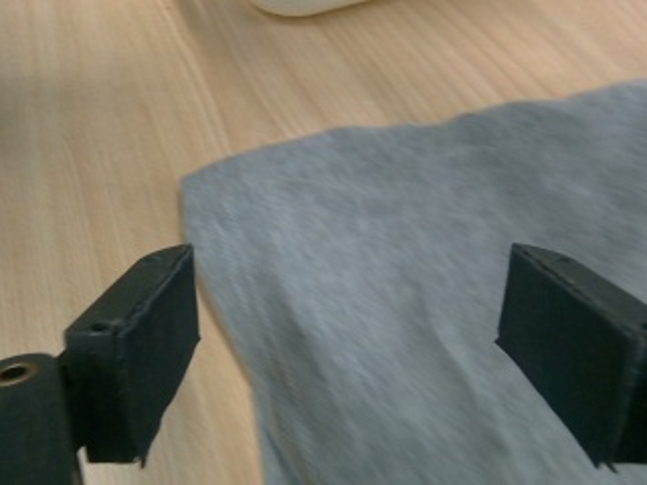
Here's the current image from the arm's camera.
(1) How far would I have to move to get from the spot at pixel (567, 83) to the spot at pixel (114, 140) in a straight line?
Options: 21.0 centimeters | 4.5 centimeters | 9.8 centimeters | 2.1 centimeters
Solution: 21.0 centimeters
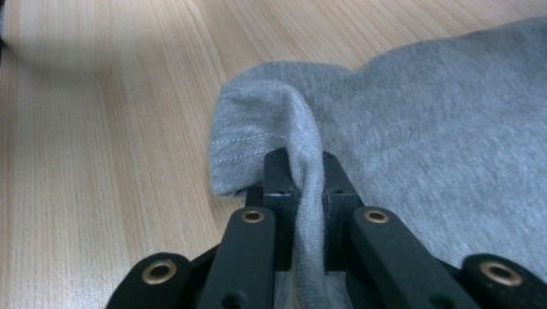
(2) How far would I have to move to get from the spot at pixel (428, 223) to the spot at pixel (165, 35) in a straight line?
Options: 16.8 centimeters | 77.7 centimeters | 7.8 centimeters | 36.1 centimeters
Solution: 16.8 centimeters
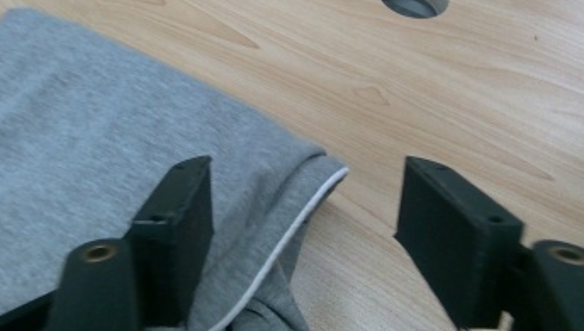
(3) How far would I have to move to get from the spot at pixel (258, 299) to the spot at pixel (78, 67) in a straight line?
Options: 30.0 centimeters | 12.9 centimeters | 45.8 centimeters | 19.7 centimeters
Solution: 12.9 centimeters
